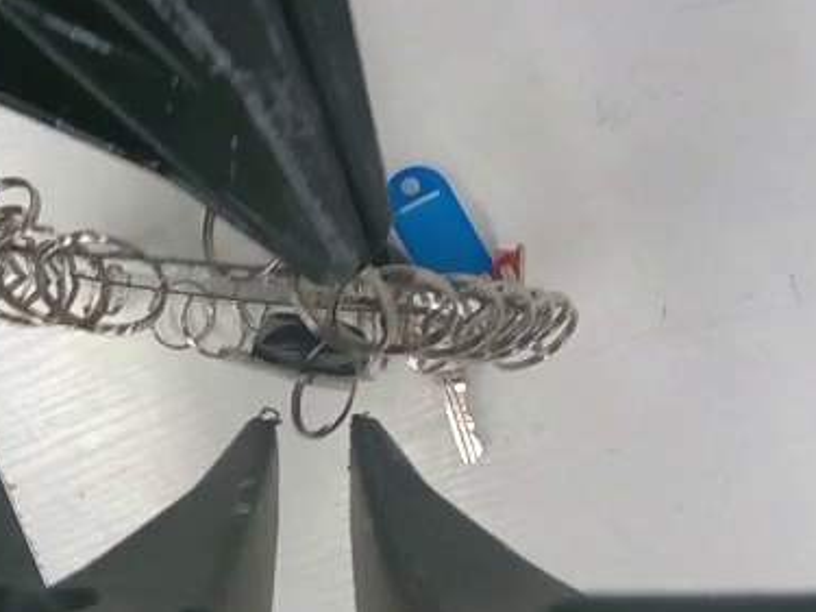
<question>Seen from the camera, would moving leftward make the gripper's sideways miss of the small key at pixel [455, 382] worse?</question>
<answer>Yes.</answer>
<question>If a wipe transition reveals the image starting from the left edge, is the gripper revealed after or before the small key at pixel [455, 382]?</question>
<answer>Before.</answer>
